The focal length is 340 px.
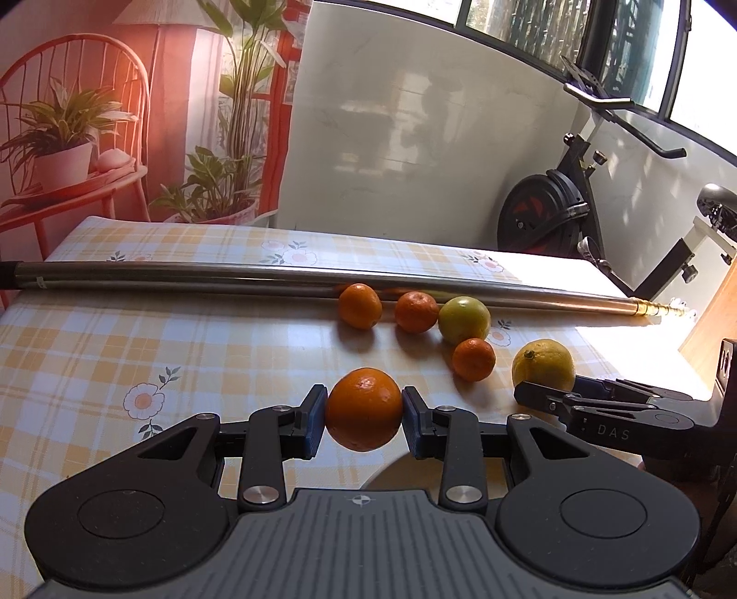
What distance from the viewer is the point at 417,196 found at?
4.729 feet

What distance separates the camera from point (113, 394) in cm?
19.2

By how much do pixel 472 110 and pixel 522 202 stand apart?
0.444 metres

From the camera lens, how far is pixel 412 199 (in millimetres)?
1450

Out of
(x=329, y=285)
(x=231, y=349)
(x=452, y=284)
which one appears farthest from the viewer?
(x=452, y=284)

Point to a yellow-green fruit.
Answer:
(464, 319)

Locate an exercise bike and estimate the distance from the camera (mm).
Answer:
(553,217), 1104 mm

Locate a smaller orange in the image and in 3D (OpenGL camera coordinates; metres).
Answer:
(473, 372), at (0.091, -0.049, -0.271)

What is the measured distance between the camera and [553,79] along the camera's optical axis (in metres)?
1.118

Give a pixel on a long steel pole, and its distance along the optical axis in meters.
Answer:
(231, 277), 0.289 meters

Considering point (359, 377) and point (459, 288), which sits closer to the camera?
point (359, 377)

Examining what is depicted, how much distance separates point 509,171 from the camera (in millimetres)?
1405

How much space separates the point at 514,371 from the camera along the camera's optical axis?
0.857 feet

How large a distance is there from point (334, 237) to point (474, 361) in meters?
0.256

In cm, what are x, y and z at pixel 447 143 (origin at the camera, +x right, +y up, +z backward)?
(35.4, 71.2, -130.0)

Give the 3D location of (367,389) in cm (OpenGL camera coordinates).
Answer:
(0.2, -2.9, -12.7)

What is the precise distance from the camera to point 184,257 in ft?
1.101

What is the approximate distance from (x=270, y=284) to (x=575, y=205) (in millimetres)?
1143

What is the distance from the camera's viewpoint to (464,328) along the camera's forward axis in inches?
11.54

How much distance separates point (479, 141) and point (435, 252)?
1.144 metres

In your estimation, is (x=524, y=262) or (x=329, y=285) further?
(x=524, y=262)
